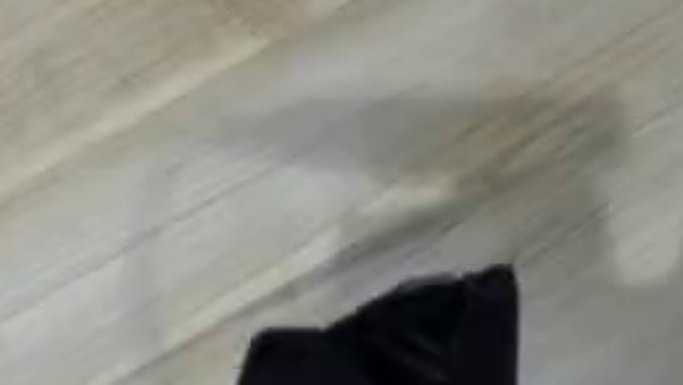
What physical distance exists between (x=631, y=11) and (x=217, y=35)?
0.585 ft

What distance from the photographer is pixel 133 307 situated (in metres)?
0.43

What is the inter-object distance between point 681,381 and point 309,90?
0.20m

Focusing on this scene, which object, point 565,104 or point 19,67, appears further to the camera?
point 19,67

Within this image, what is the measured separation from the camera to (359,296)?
416mm

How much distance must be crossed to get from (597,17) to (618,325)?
0.441 ft

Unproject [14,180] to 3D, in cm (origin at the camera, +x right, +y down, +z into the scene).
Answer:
(-13.5, -0.5, 43.7)

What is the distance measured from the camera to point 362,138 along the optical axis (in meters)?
0.42

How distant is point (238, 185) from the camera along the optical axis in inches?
16.72

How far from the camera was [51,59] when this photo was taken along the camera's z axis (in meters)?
0.44

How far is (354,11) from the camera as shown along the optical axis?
42.1 cm

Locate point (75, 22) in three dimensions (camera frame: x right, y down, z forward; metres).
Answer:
(-0.110, -0.072, 0.436)

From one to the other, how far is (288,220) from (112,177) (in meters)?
0.08

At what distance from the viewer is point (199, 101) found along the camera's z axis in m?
0.43

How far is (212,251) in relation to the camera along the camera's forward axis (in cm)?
42.5

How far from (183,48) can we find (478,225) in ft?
0.48

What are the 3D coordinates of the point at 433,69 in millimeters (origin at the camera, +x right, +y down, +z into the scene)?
(40, -53, 416)

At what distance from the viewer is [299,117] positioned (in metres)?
0.42

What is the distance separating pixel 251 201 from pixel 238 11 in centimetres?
8.1
